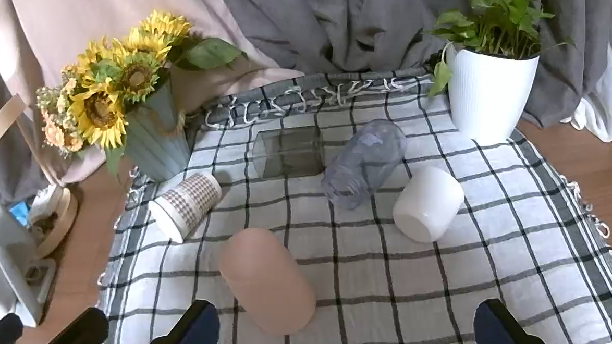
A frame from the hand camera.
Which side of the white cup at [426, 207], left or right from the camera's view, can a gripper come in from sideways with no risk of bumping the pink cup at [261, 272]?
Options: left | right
right
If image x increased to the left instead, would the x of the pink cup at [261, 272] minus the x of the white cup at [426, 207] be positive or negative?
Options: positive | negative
positive
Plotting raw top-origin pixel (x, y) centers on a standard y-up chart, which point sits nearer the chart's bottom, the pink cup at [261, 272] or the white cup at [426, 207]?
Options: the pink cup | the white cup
the white cup
